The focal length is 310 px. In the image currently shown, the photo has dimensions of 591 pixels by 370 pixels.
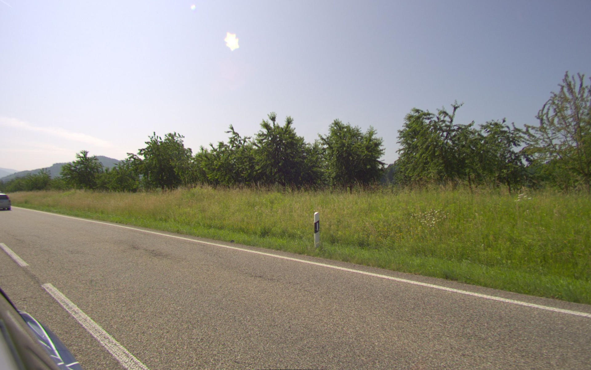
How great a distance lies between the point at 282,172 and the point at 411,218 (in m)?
17.1

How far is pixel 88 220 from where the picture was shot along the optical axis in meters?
16.2

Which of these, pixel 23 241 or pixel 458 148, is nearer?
pixel 23 241

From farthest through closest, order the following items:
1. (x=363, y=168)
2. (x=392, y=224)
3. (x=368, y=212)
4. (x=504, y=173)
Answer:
(x=504, y=173) → (x=363, y=168) → (x=368, y=212) → (x=392, y=224)

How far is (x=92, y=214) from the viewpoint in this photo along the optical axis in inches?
744

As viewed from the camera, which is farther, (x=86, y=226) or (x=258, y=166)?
(x=258, y=166)

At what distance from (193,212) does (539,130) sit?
64.7ft

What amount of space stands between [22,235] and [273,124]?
1881cm

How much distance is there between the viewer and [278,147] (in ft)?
85.3

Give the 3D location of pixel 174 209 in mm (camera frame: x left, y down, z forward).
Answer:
(6440, 1362, 16954)

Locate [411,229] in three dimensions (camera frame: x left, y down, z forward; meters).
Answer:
(-3.31, 1.21, 8.44)

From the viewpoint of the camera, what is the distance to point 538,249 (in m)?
6.32

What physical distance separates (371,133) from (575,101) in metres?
10.6

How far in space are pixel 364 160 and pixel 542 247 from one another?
1596 cm

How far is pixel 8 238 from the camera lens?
31.7 feet

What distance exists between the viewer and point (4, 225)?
45.6ft

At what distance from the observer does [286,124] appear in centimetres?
2759

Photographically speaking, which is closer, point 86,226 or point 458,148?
point 86,226

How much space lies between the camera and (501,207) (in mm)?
8341

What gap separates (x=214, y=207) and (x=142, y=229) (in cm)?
319

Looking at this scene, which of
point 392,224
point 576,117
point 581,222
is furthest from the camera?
point 576,117

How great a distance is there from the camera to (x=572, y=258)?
5843 mm

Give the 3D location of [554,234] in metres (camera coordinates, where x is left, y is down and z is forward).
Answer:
(-5.47, 1.02, 6.38)
